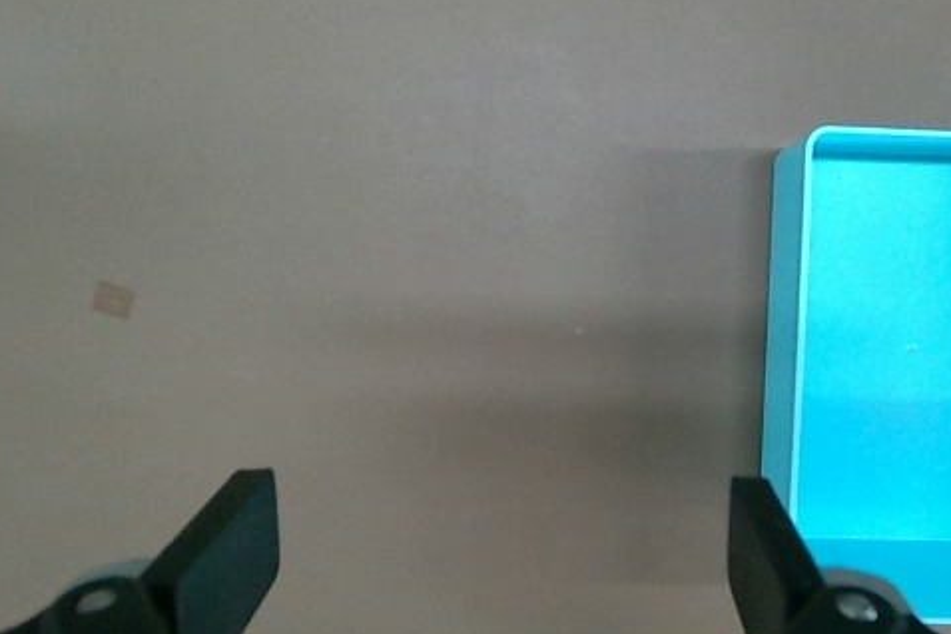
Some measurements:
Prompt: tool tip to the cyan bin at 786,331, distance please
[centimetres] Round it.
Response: 38 centimetres

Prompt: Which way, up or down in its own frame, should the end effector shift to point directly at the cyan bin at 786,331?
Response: down

